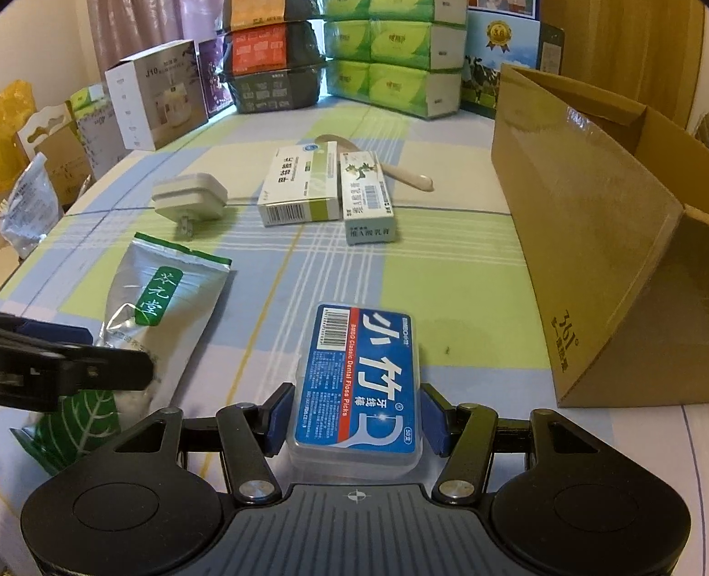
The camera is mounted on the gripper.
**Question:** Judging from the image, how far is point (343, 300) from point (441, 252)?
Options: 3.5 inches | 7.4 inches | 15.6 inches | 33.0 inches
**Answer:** 3.5 inches

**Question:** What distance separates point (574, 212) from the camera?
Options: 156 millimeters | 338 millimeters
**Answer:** 156 millimeters

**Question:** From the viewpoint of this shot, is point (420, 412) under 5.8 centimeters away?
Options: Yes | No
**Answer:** No

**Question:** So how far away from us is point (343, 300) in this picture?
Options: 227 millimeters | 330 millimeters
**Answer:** 227 millimeters

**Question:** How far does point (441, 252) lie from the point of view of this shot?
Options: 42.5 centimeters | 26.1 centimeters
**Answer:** 26.1 centimeters

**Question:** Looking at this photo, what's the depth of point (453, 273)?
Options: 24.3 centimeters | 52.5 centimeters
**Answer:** 24.3 centimeters

